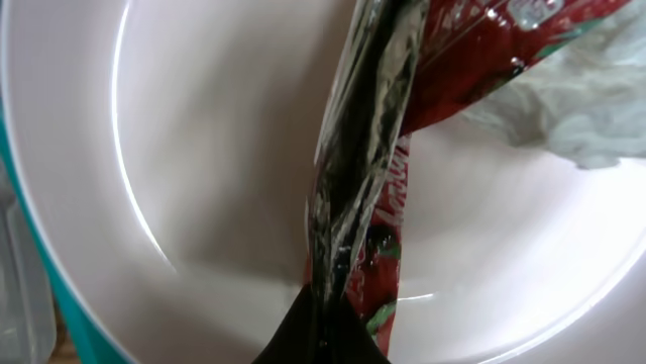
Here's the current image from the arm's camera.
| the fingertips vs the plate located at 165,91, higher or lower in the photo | Lower. |
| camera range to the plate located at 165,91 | 88 millimeters. |
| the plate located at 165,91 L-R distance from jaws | 42 millimeters to the left. |
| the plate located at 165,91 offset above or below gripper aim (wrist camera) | 56 millimeters up. |
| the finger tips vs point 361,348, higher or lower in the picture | Higher. |
